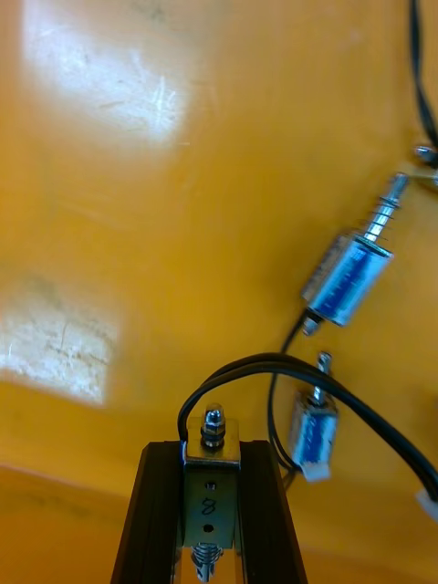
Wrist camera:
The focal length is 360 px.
ok so the surface at (46, 483) and the surface at (409, 255), which one is further away from the camera in this shot
Tell me briefly.
I think the surface at (46, 483).

is the surface at (311, 175) nearer to camera compared to the surface at (247, 359)
Yes or no?
yes

Compared with the surface at (327, 533), is the surface at (51, 277) farther from the camera? Yes or no?
no

How far is the surface at (53, 181) from me, looking through this camera (m)? Tell me briefly.
Looks like 0.123 metres.

How much is the distance from the surface at (51, 277) to the surface at (327, 533) (m)? Tell me briefly.
0.186 metres

